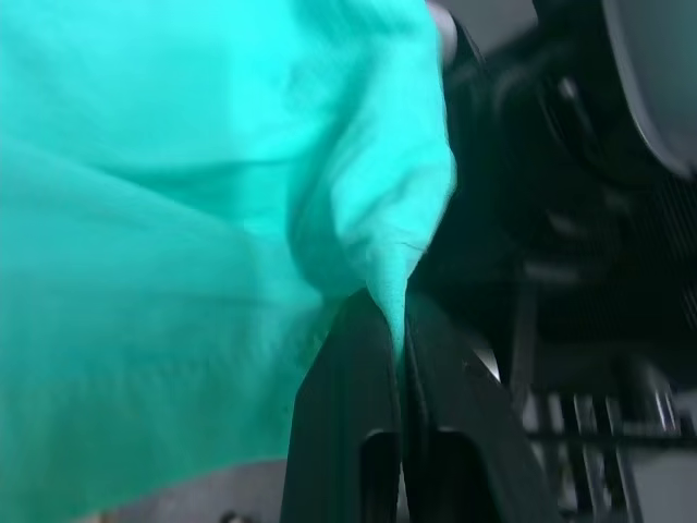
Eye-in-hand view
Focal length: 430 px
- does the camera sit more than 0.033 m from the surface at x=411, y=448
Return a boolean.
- true
